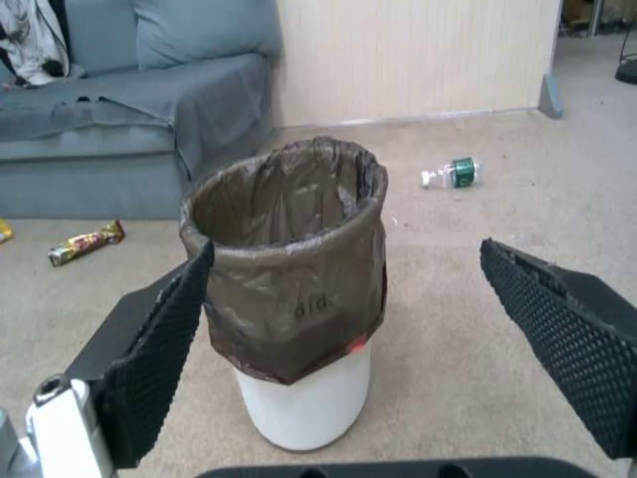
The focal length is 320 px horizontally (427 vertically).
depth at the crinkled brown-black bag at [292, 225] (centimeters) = 53.2
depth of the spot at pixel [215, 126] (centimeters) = 112.8
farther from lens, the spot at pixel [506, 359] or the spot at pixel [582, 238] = spot at pixel [582, 238]
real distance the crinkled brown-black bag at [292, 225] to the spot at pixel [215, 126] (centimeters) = 73.0
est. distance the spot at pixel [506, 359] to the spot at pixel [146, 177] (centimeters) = 104.7
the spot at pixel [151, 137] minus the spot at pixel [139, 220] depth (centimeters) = -16.9
